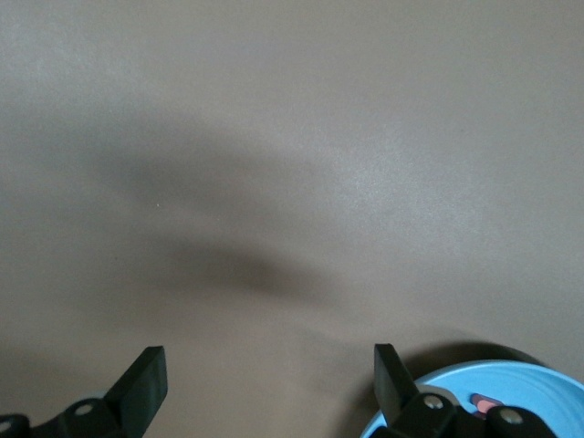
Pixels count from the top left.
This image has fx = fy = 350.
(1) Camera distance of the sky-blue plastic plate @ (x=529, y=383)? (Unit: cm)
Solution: 24.2
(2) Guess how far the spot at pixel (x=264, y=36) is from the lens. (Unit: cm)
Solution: 21.6
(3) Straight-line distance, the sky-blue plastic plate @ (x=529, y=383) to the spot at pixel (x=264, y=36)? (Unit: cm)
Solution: 29.1
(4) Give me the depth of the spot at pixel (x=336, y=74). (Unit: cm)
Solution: 22.0
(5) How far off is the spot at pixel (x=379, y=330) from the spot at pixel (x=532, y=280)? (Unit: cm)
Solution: 11.1
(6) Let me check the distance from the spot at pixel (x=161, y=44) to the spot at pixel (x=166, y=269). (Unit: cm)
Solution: 14.3
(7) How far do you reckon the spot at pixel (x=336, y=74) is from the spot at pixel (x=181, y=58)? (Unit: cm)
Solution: 9.7
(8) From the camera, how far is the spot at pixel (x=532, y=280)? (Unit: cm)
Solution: 24.1
